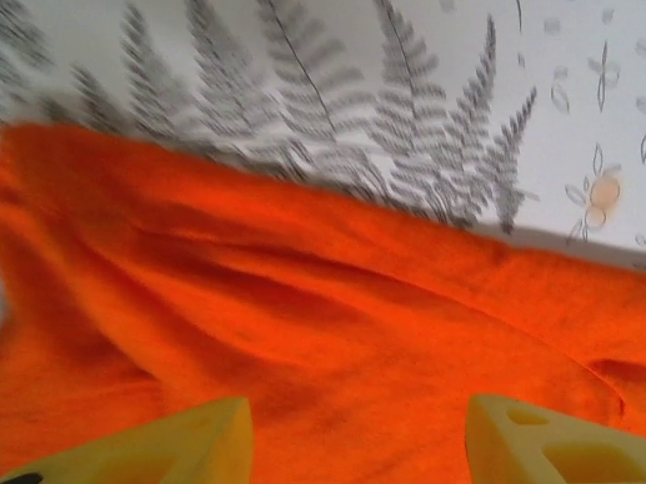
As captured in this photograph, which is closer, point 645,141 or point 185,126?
point 185,126

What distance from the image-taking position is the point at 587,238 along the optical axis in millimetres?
178

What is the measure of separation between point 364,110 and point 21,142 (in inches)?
3.70

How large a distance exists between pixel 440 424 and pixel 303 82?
0.127 meters

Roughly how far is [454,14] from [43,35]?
11.4 cm

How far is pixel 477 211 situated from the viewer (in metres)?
0.166

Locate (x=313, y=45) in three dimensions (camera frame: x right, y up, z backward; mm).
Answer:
(-3, 57, -141)

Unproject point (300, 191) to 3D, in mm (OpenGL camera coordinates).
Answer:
(-7, 15, -147)

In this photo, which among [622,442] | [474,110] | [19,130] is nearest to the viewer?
[622,442]

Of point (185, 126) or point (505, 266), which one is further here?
point (505, 266)

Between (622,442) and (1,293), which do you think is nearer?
(622,442)

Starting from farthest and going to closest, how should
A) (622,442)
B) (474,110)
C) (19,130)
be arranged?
1. (474,110)
2. (19,130)
3. (622,442)

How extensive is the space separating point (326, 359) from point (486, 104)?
99 millimetres

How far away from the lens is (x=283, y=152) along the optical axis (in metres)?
0.147

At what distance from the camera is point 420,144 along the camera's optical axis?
15.5 cm

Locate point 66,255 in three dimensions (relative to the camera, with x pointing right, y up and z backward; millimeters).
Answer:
(-70, -4, -136)

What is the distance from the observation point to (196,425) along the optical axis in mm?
79

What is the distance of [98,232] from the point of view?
138 mm

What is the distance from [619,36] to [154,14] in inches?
5.85

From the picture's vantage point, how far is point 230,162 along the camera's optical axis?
145 millimetres

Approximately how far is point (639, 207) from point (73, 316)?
0.653 feet

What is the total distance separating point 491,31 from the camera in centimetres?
14.9

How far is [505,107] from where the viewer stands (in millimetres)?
157
